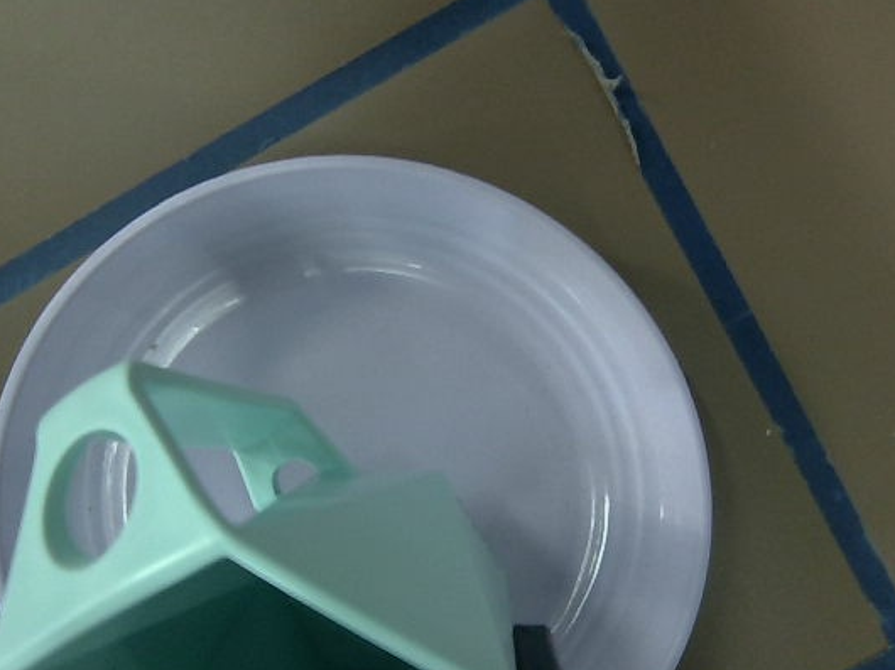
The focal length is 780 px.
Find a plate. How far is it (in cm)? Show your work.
Position in the image: (446, 331)
Edges: (25, 344), (707, 474)
Size in the image = √((707 - 25)² + (474 - 344)²) = 694 px
Physical size ≈ 19.2 cm
Depth = focal length · physical size / size in the image = 780 · 19.2 / 694 = 21.6 cm
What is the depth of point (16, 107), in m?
0.222
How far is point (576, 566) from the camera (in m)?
0.234
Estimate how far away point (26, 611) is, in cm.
13.9
